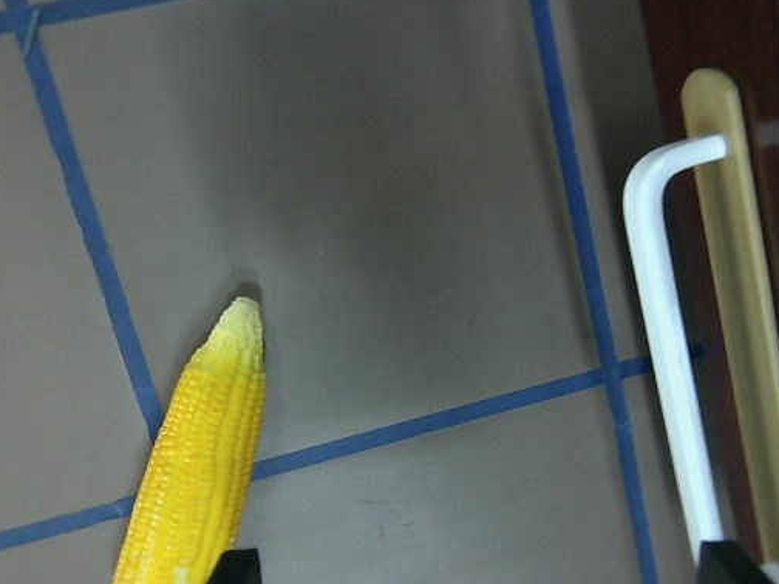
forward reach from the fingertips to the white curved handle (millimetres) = 113
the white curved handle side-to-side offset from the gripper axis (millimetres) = right 74
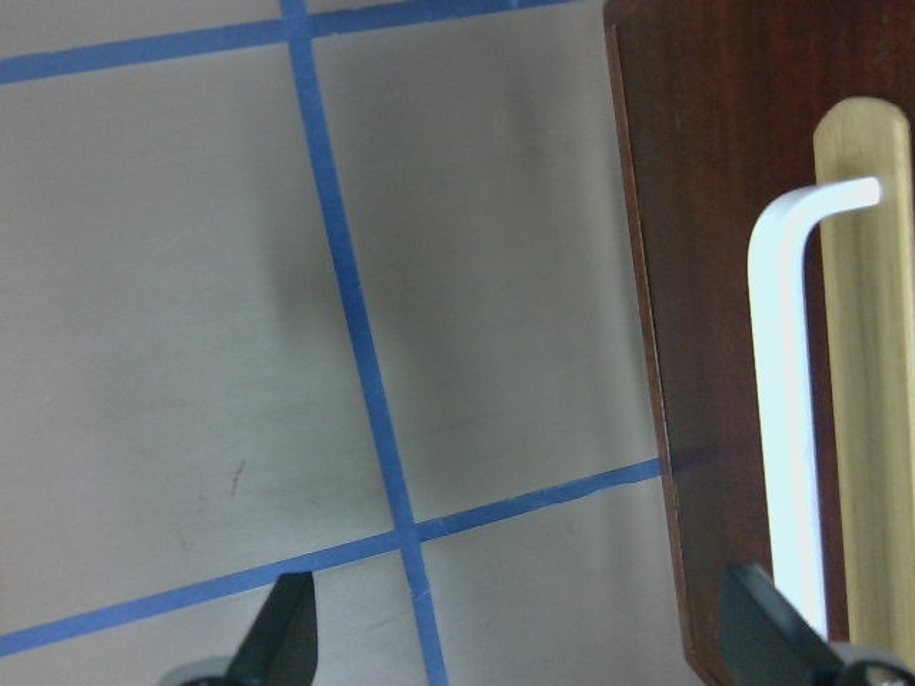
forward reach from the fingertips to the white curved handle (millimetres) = 19
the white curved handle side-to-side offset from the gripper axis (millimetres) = right 69
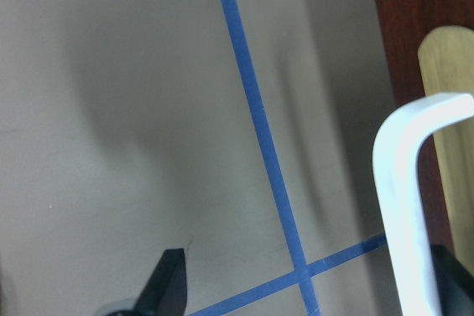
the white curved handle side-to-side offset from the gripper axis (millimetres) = right 31
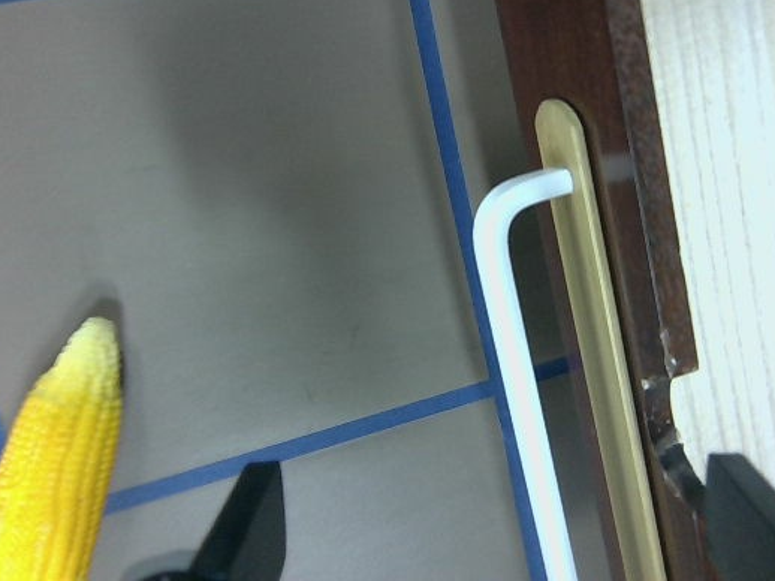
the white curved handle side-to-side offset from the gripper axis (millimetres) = right 20
